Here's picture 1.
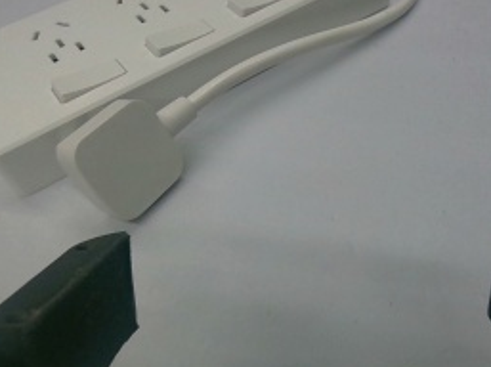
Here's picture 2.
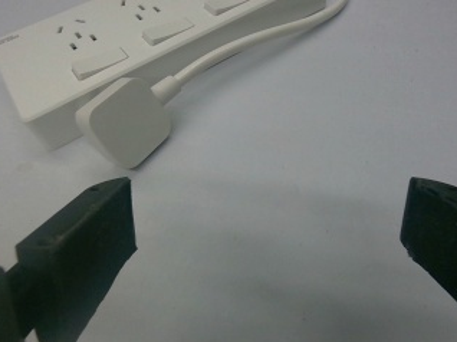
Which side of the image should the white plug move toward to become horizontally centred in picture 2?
right
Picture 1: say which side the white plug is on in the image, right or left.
left
